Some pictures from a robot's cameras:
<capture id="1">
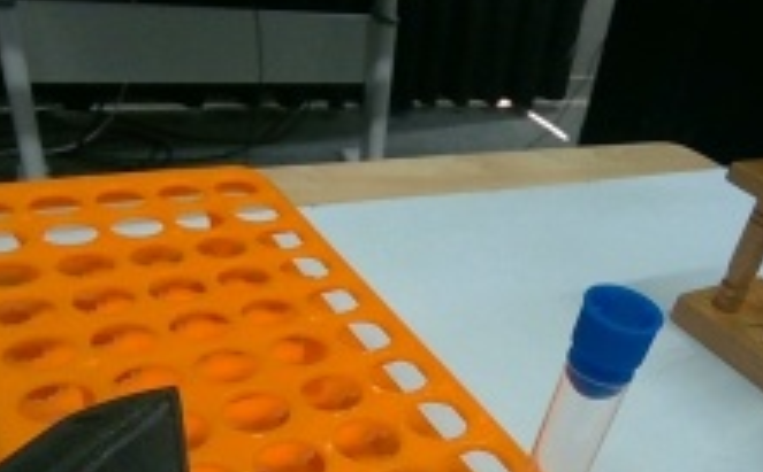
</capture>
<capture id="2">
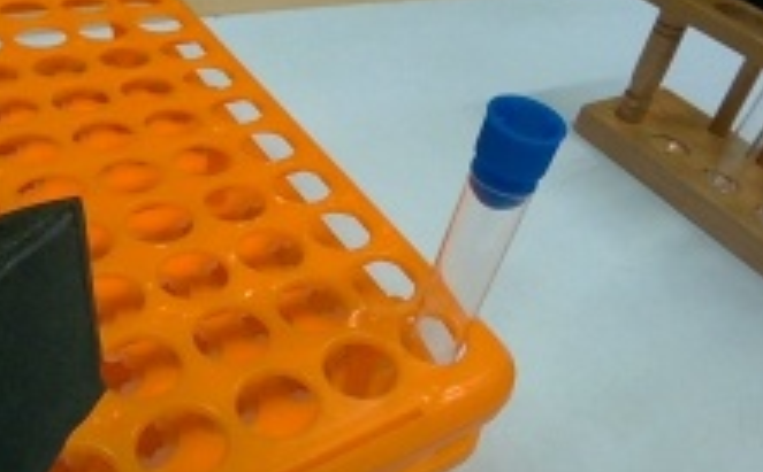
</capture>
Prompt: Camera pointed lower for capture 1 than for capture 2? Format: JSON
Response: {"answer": "no"}

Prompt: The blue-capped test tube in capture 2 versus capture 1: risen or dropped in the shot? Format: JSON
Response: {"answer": "risen"}

